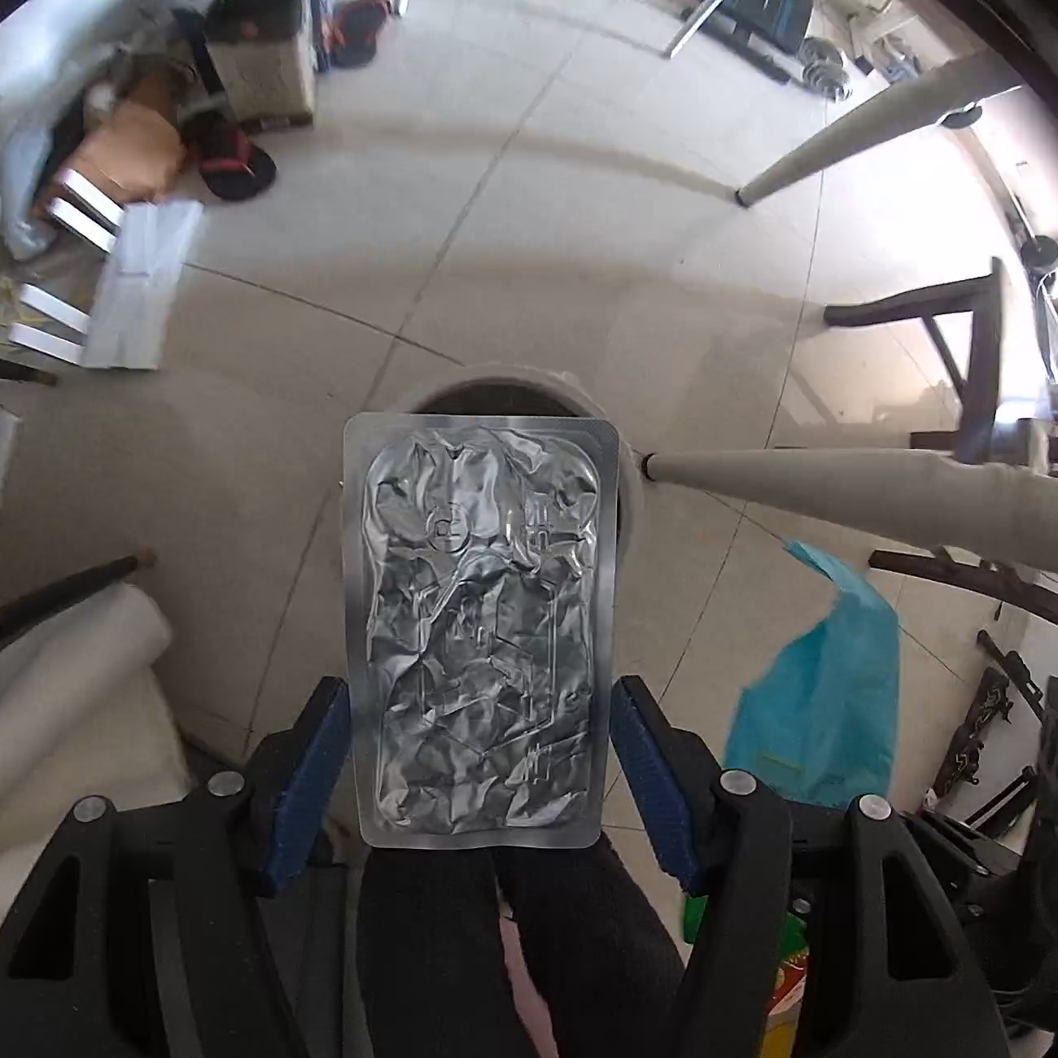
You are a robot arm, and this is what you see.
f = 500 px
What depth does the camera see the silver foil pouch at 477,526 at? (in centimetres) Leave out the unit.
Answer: 10.6
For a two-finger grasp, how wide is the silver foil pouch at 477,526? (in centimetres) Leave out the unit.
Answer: 5.9
